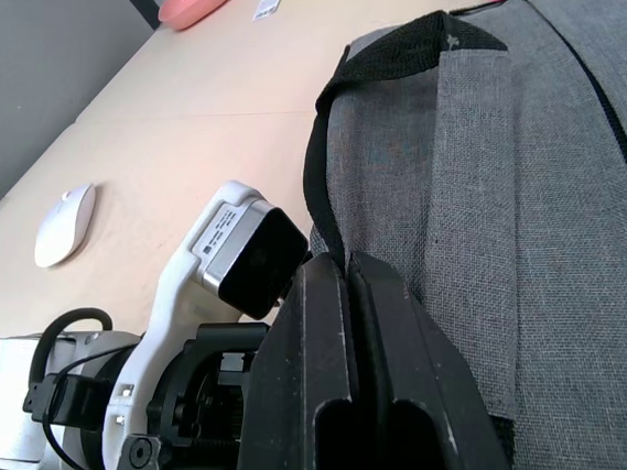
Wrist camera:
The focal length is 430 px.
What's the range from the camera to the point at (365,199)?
Estimated at 4.8 in.
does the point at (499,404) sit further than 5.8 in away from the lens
No
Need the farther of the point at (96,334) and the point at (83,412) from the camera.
It would be the point at (96,334).
